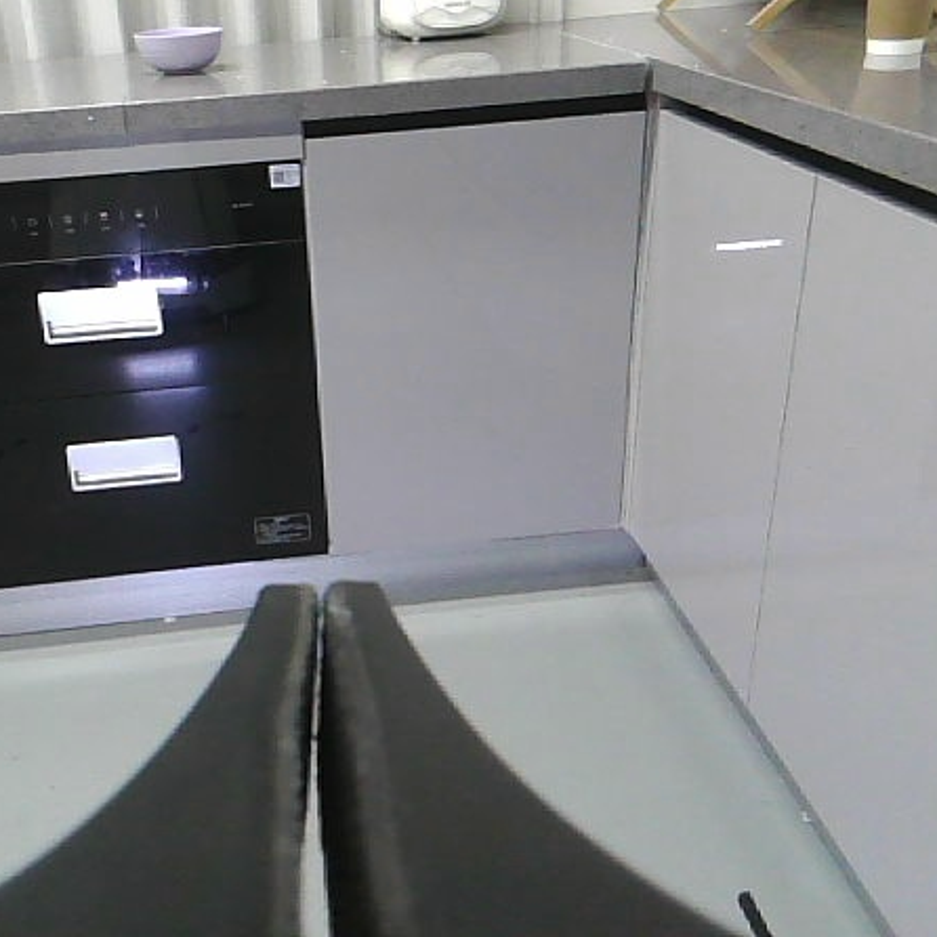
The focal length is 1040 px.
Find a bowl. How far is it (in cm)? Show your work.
Pixel: (177, 49)
Edges: (140, 52), (217, 48)
Size in pixels = sqrt((217 - 140)^2 + (52 - 48)^2) = 77 px
Actual size: about 11.2 cm
Distance from the camera = focal length * actual size / size in pixels = 1040 * 11.2 / 77 = 151.3 cm
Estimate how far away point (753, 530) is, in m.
1.201
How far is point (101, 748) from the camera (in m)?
1.429
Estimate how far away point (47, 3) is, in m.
1.871
